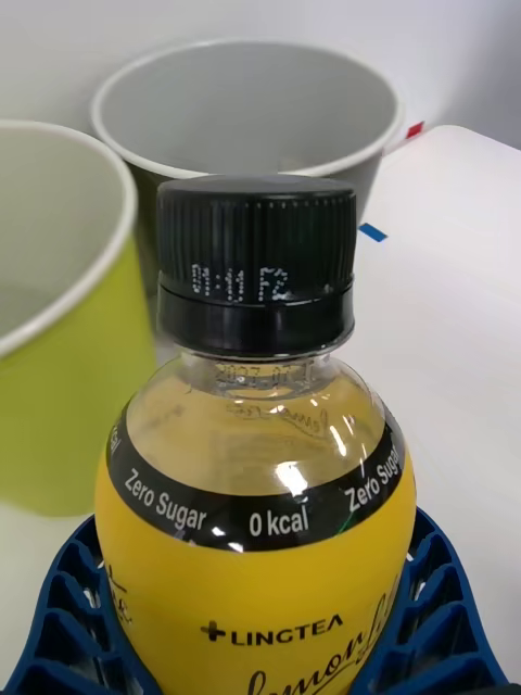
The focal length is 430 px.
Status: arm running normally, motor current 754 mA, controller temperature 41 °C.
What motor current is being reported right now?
The reported motor current is 754 mA.
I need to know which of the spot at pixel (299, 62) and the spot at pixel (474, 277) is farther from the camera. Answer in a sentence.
Depth comparison of the spot at pixel (299, 62) and the spot at pixel (474, 277): the farther is the spot at pixel (474, 277).
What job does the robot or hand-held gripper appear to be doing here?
It appears to be gripping or reaching for a bottle near two open containers, perhaps to sort it into one of them.
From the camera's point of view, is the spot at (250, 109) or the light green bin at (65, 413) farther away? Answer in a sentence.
Of the light green bin at (65, 413) and the spot at (250, 109), the more remote from the camera is the spot at (250, 109).
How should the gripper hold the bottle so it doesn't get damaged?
Gently around its body, kept upright.
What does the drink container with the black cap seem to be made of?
It seems to be made of clear plastic with a printed label wrapped around it.
